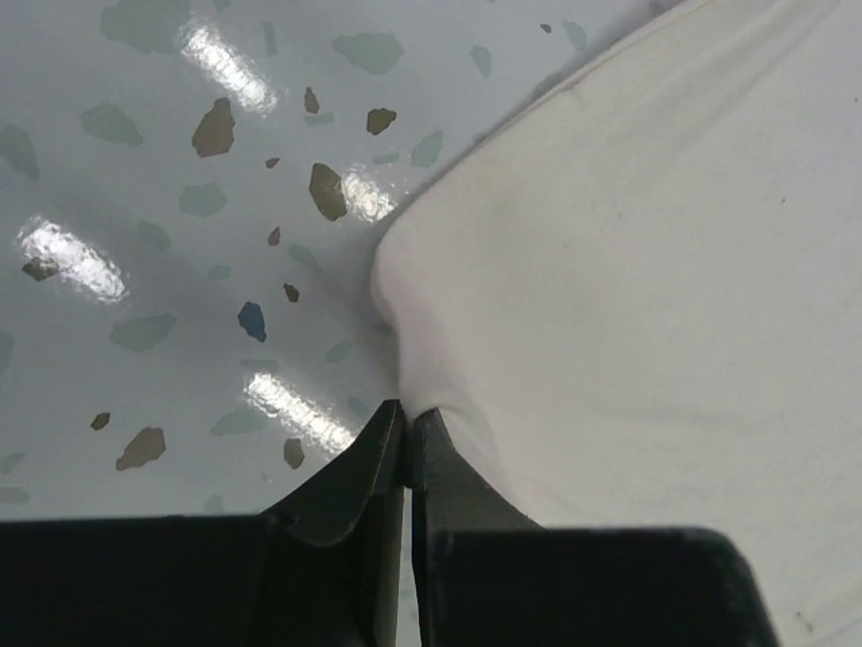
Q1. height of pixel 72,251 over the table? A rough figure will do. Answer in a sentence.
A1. Its height is 0.00 meters.

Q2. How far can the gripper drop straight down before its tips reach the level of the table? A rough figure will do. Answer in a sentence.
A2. I'd estimate 0.07 meters.

